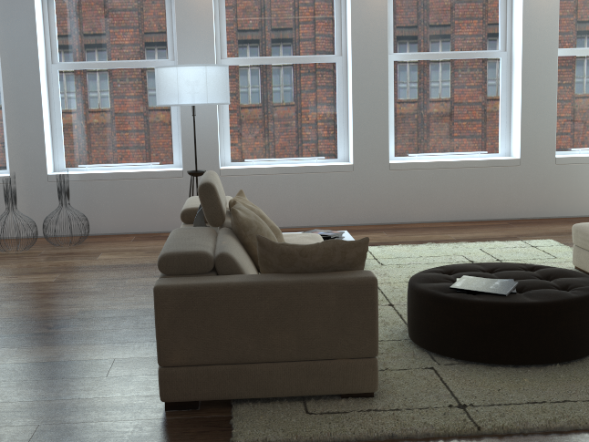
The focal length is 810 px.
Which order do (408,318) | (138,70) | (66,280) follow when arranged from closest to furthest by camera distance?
(408,318)
(66,280)
(138,70)

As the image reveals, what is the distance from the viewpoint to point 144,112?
888cm

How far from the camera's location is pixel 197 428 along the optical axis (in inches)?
135

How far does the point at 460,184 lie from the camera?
892cm

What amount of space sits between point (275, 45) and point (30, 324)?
15.8 ft

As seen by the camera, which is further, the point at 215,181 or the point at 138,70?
the point at 138,70

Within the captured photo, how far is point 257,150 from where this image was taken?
9035mm

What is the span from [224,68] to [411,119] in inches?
99.9

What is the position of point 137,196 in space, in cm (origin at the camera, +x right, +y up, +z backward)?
(-169, 26, -868)

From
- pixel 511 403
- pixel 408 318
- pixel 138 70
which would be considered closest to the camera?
pixel 511 403

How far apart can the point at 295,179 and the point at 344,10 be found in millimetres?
1932

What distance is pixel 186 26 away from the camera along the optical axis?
846 cm

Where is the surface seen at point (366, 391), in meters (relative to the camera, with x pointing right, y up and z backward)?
(0.33, -0.78, -3.68)

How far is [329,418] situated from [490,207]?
19.5 ft

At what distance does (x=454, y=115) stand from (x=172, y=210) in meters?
3.32

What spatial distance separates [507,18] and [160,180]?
4222 millimetres

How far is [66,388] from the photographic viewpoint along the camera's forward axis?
3971 millimetres

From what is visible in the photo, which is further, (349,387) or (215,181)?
(215,181)

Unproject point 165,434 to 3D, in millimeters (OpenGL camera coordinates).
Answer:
(-545, -900, -3392)

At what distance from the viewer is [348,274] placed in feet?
12.0

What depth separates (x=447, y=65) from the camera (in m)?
9.05

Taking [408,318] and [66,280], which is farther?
[66,280]

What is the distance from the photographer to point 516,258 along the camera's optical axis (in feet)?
22.2
